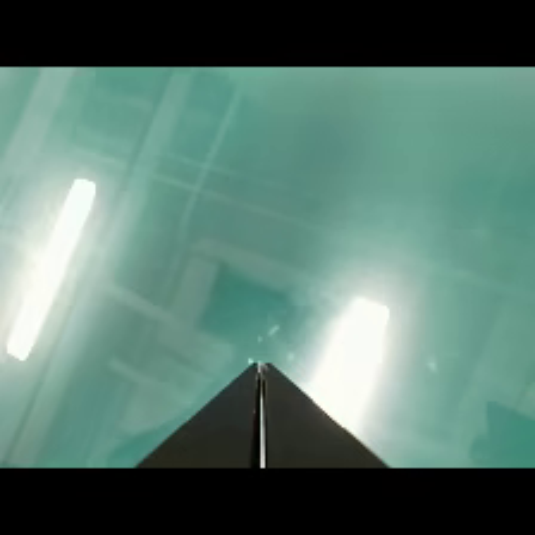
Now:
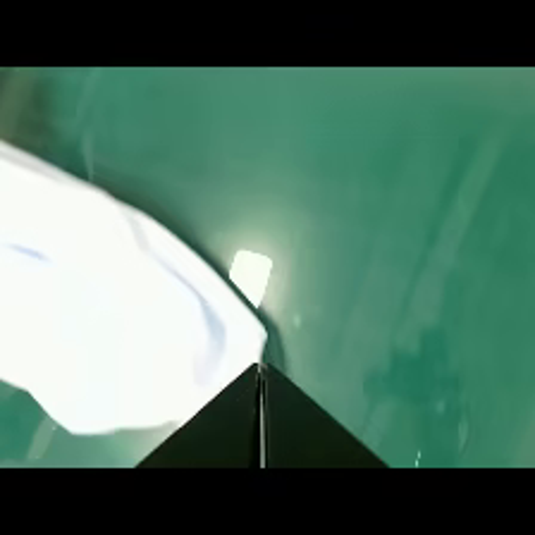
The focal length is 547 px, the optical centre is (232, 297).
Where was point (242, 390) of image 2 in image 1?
on the gripper
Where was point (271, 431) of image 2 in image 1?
on the gripper
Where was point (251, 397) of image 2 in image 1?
on the gripper
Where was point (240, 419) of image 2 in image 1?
on the gripper
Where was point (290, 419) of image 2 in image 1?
on the gripper
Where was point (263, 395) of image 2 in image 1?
on the gripper
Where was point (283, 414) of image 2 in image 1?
on the gripper
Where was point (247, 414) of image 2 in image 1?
on the gripper
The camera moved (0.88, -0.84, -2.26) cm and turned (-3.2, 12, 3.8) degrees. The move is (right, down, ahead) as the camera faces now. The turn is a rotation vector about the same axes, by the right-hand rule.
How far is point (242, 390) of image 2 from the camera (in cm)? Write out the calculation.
Match in image 1: it moves with the camera, so can't triangulate
Depth ≈ 14.3 cm
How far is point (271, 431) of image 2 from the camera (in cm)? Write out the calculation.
Match in image 1: it moves with the camera, so can't triangulate
Depth ≈ 13.0 cm
